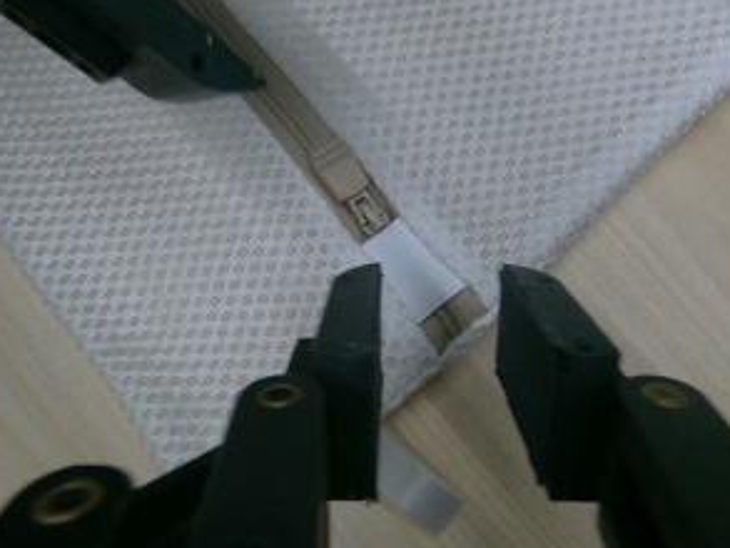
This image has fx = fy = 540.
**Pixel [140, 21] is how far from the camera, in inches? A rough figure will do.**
4 inches.

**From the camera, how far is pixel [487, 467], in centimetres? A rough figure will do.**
13 centimetres.

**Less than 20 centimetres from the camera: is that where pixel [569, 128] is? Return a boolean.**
True

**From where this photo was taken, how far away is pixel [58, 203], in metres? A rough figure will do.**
0.15 metres.

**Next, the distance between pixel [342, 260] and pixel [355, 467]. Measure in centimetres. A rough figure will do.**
6 centimetres.

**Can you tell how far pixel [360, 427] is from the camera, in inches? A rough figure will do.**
3 inches.

